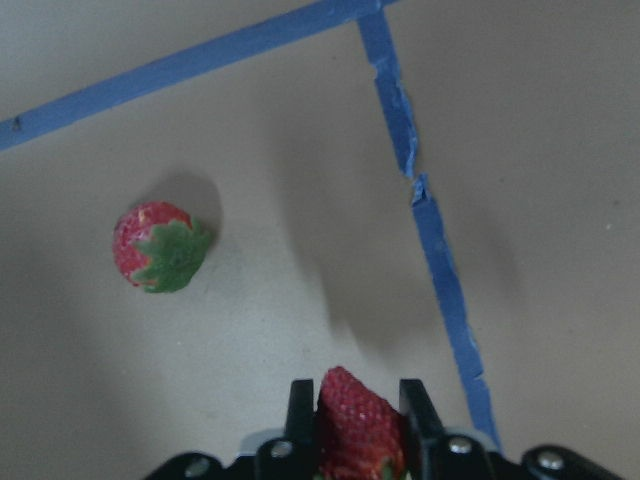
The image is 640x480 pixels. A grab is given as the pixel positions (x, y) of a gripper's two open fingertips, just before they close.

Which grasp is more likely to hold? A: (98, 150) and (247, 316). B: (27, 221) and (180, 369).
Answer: A

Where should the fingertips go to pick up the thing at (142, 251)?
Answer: [[133, 176], [209, 302]]

